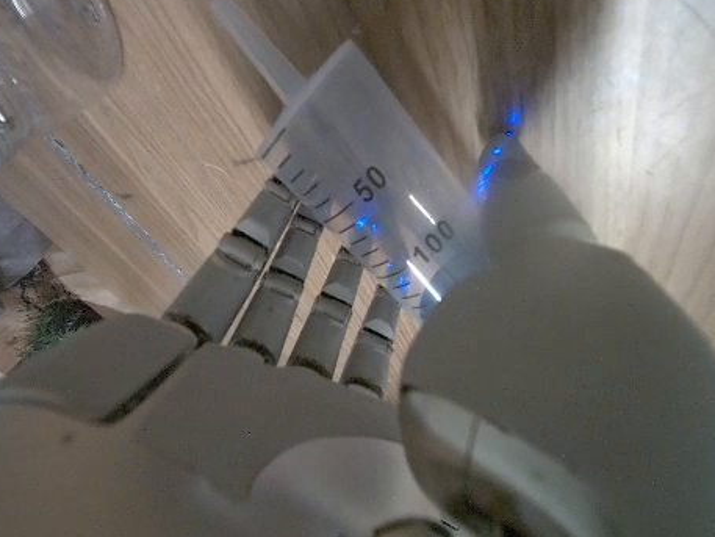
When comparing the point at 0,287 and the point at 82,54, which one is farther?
the point at 0,287

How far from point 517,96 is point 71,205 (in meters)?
0.411

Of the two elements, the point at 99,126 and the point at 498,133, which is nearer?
the point at 498,133

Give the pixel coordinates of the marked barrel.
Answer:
(365, 193)

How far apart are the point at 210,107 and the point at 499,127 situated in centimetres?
13.7

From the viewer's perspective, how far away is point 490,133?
134 millimetres

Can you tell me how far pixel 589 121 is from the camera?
4.73 inches

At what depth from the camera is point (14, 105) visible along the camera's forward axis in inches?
4.99

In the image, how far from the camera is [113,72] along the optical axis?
18.4cm

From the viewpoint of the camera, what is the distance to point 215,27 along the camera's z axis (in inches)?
5.75

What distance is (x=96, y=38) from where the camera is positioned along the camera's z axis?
170mm

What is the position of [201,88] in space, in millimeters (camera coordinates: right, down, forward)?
(-78, -82, 171)

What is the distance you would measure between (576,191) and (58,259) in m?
0.597

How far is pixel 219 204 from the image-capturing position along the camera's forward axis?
0.234 metres

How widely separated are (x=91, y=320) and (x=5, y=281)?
0.108m

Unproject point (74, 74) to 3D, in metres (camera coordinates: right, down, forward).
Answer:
(-0.158, -0.099, 0.187)

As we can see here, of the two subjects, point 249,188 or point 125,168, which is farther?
point 125,168

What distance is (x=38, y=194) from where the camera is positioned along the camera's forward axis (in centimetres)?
35.7
